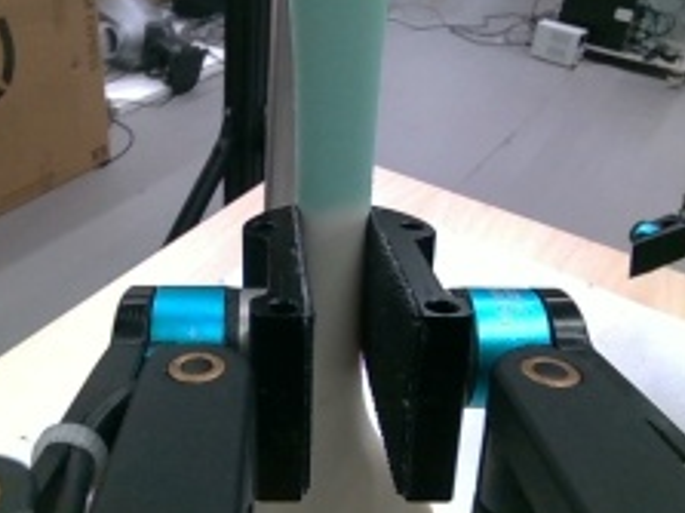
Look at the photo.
Tell me: pixel (496,66) or pixel (62,121), which is nearer the camera?
pixel (62,121)
Give an estimate of the distance between pixel (167,391) and pixel (563,164). [m]
2.42
What's the depth to pixel (563,164)? [m]
2.34
Give me the depth of pixel (511,130). [m]
2.54
From where the camera sits, does pixel (622,176) lie nearer than pixel (167,391)? Write 1 for yes and 0 for no.
0
Report the depth value at pixel (10,256). [m]
1.58
Length of the straight line joining pixel (10,256) and pixel (511,130)? [m]
1.79
Measure the straight-line distance from pixel (496,66) to pixel (62,121). [m]
2.06
